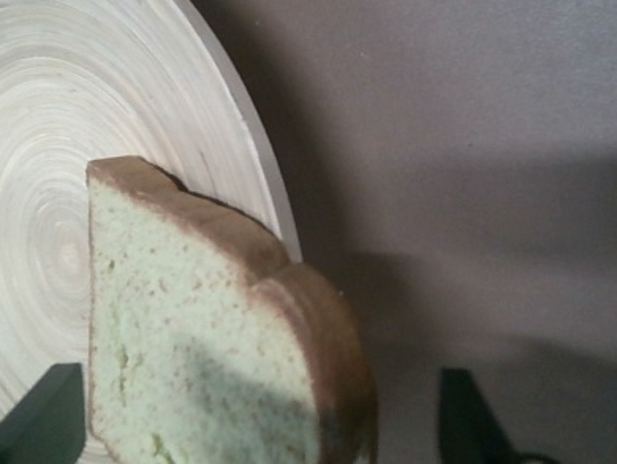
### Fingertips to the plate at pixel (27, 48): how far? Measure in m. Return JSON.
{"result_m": 0.19}

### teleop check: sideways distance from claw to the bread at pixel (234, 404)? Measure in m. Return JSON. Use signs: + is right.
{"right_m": -0.01}

